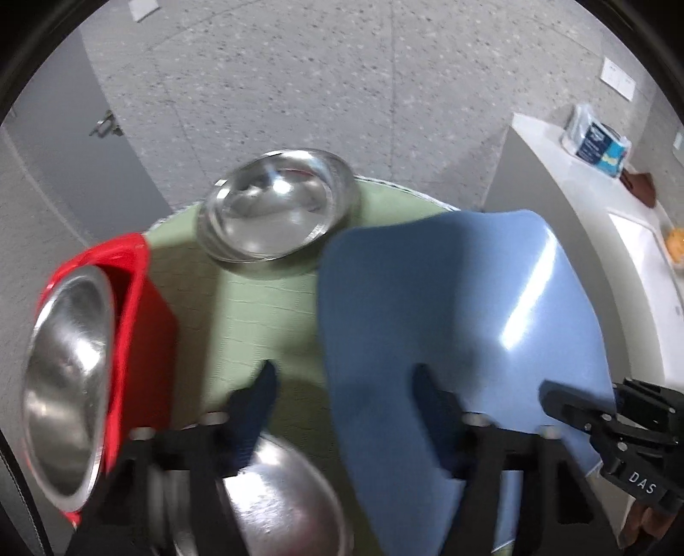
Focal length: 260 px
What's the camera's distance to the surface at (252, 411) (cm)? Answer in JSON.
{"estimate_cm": 7.7}
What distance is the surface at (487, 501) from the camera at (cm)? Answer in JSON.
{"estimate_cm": 3.8}
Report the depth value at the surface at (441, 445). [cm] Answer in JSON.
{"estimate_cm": 6.8}
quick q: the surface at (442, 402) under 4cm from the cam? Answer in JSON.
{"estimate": false}
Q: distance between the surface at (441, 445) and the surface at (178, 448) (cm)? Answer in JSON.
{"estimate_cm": 7.6}
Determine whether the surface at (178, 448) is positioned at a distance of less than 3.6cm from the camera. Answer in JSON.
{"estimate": false}
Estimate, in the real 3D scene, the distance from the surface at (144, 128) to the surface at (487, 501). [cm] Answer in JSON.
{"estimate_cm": 95.1}
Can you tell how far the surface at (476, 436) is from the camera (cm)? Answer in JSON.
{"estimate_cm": 5.9}
